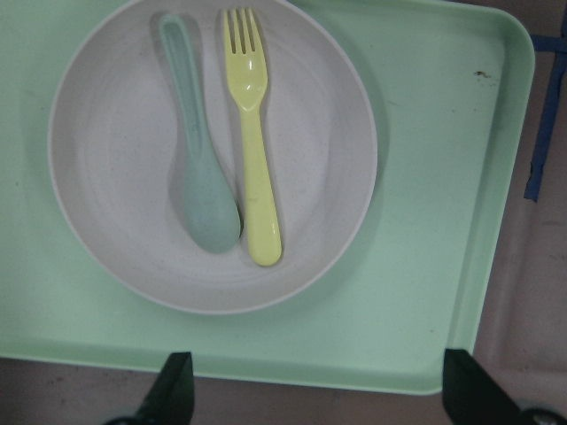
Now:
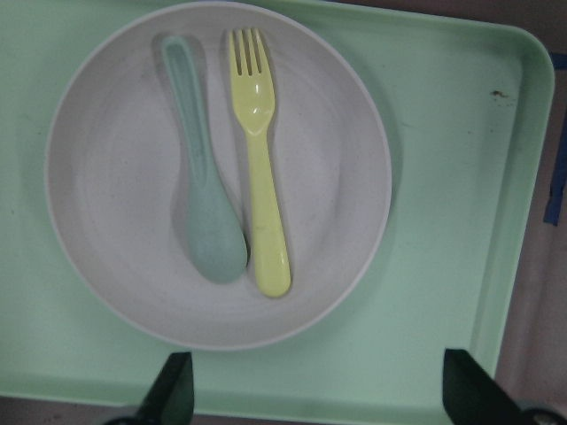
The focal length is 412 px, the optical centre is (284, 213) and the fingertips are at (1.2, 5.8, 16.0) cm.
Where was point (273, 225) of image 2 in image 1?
[265, 198]
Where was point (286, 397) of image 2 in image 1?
[279, 360]
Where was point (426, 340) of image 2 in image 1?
[411, 309]
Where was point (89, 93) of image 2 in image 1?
[90, 69]
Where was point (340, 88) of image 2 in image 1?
[329, 67]
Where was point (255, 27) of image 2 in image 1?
[248, 7]
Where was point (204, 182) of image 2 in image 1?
[199, 156]
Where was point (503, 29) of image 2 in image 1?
[487, 11]
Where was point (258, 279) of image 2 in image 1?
[250, 249]
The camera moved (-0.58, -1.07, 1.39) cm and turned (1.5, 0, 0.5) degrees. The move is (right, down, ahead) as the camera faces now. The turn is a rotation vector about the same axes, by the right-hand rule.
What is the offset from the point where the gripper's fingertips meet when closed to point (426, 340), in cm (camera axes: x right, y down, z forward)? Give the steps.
Match in image 1: (411, 309)
Lens distortion: small
With the camera's turn undone = (411, 309) rotated by (-1.5, 0, -0.5) degrees = (413, 319)
Parallax in y = 319 - 340 = -21 px
Pixels from centre = 319 - 213 = 106 px
Depth = (focal length · move down - pixels from centre · move ahead) / parallax = (412 · (-1.07) - 106 · 1.39) / (-21) = (-440.84 - 147.34) / (-21) = -588.18 / (-21) = 28.0 cm
Right of the camera = (x - centre x) · depth / focal length = (426 - 284) · 28.0 / 412 = 9.7 cm
Down from the camera = (y - centre y) · depth / focal length = (340 - 213) · 28.0 / 412 = 8.6 cm
From the fingertips = (right, down, depth) - fingertips = (9.7, 8.6, 28.0) - (1.2, 5.8, 16.0) = (8.5, 2.8, 12.0) cm
Between the fingers? no
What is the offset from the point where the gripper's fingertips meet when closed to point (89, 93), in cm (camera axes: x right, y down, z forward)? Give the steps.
Match in image 1: (90, 69)
Lens distortion: small, but there's too little parallax to triangulate reliably
Depth ≈ 23.3 cm
Right of the camera = (x - centre x) · depth / focal length = (89 - 284) · 23.3 / 412 = -11.0 cm
Down from the camera = (y - centre y) · depth / focal length = (93 - 213) · 23.3 / 412 = -6.8 cm
From the fingertips = (right, down, depth) - fingertips = (-11.0, -6.8, 23.3) - (1.2, 5.8, 16.0) = (-12.2, -12.6, 7.3) cm
Between the fingers? no
